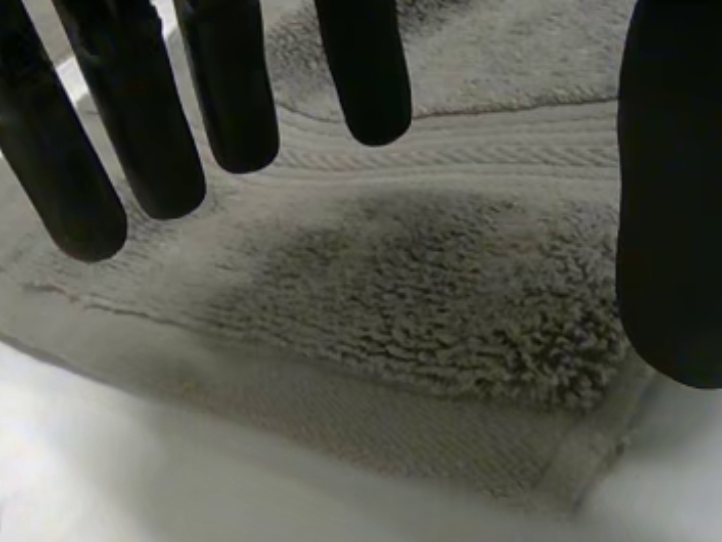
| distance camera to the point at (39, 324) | 0.231 m |
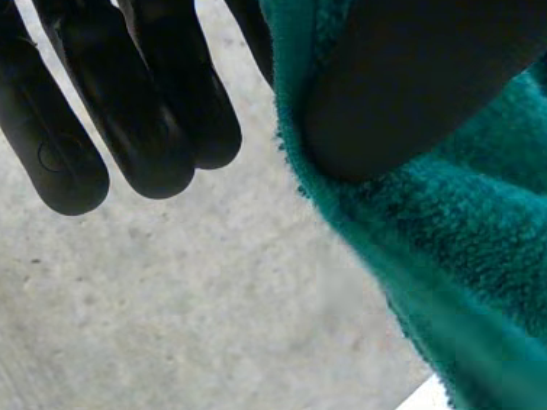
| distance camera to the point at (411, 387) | 0.865 m |
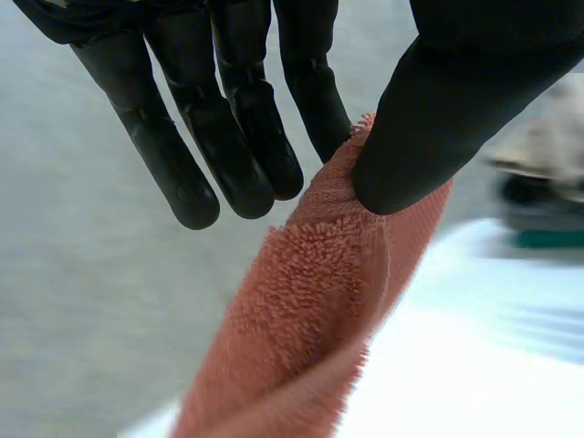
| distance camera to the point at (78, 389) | 0.530 m |
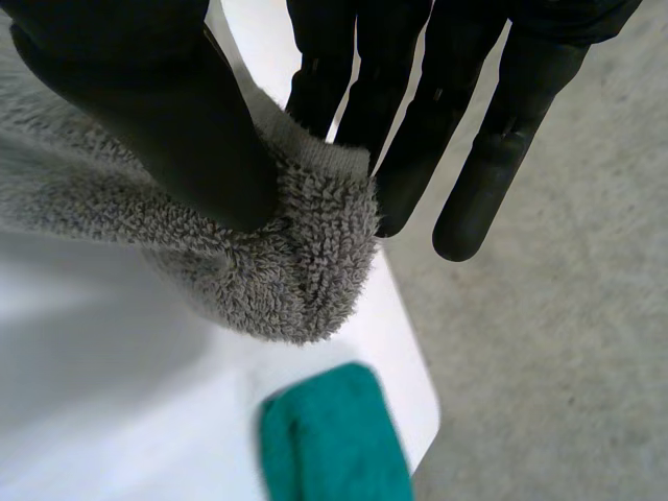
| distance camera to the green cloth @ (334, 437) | 0.394 m |
